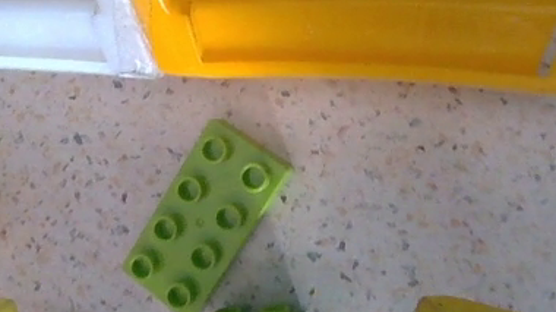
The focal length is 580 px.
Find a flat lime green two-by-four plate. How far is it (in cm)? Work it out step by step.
Pixel: (208, 218)
Endpoints: (152, 295), (255, 140)
Size in pixels = √((255 - 152)² + (295 - 140)²) = 186 px
True size ≈ 6.4 cm
Depth = focal length · true size / size in pixels = 580 · 6.4 / 186 = 20.0 cm
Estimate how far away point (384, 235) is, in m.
0.183
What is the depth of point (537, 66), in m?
0.138
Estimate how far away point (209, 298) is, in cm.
19.7
